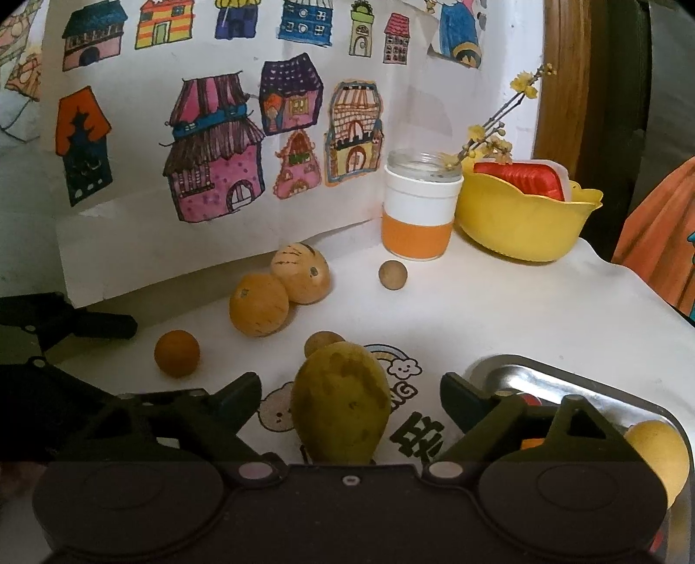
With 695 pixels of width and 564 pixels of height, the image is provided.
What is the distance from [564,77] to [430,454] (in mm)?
528

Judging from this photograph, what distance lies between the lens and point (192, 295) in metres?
0.26

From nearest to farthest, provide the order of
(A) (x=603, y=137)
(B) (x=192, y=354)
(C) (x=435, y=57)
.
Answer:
(B) (x=192, y=354) < (C) (x=435, y=57) < (A) (x=603, y=137)

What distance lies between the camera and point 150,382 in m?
0.19

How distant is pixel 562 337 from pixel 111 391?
37.2 centimetres

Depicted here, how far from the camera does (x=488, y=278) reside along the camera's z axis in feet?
1.07

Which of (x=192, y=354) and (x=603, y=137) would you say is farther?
(x=603, y=137)

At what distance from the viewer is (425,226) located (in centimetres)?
31.9

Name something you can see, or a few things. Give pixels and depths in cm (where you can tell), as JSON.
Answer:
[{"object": "yellow-green mango", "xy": [341, 404], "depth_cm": 14.2}, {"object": "yellow fruit", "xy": [660, 451]}, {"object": "steel tray", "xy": [548, 382], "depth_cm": 19.5}, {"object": "desk", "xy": [500, 313], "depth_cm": 27.8}, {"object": "cup", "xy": [417, 217], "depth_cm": 31.5}]

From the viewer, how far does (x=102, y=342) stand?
21.4 centimetres

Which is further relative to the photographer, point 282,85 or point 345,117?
point 345,117

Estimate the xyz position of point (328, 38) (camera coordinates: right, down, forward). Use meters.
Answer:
(-0.019, -0.220, 0.209)

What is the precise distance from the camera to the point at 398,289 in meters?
0.30

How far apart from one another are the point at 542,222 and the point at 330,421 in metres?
0.29

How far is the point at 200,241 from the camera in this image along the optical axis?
0.762ft

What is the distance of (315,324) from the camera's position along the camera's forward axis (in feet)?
0.84

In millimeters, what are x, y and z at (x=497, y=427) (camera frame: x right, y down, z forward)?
(36, 32, 70)

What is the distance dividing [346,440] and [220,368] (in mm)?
117
